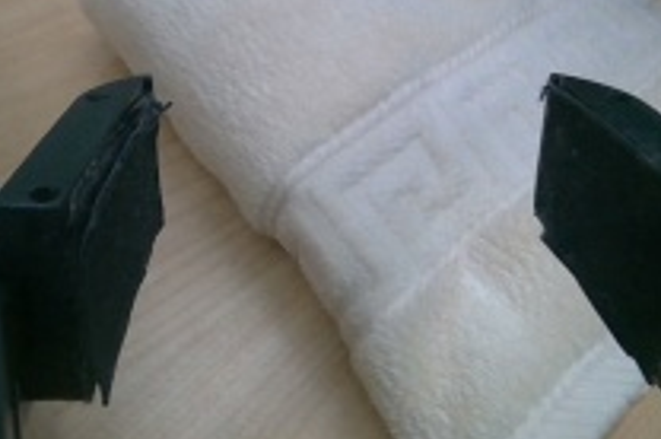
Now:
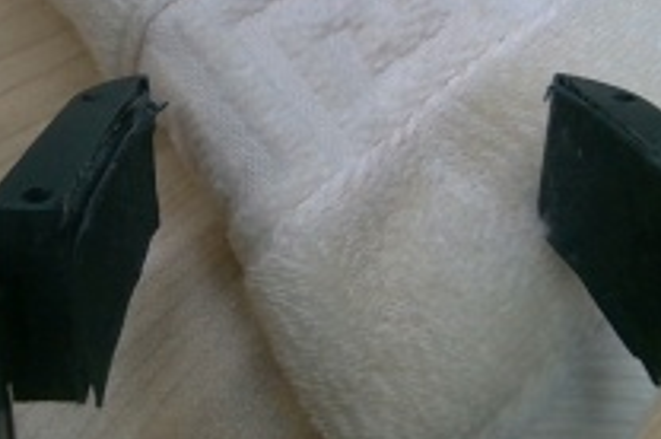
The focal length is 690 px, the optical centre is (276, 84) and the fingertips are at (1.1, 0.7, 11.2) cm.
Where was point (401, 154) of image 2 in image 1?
[448, 272]
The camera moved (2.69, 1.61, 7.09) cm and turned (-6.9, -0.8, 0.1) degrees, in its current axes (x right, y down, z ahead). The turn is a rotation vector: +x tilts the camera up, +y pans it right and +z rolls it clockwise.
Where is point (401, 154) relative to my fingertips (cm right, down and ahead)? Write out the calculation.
Same point in image 1: (448, 272)
Lens distortion: small
With the camera's turn undone = (448, 272) rotated by (6.9, 0.8, -0.1) degrees = (454, 185)
Shift in x = 454 − 401 = 53 px
Pixels from centre = 454 − 276 = 178 px
Depth = (focal length × move right − pixels from centre × move ahead) ÷ shift = (690 × 2.69 − 178 × 7.09) ÷ 53 = (1856.1 − 1262.02) ÷ 53 = 594.08 ÷ 53 = 11.2 cm
Right of the camera = (x − centre x) × depth ÷ focal length = (401 − 276) × 11.2 ÷ 690 = 2.0 cm
Down from the camera = (y − centre y) × depth ÷ focal length = (154 − 84) × 11.2 ÷ 690 = 1.1 cm
Offset = (right, down, depth) − fingertips = (2.0, 1.1, 11.2) − (1.1, 0.7, 11.2) = (0.9, 0.4, 0.0) cm
Between the fingers? yes
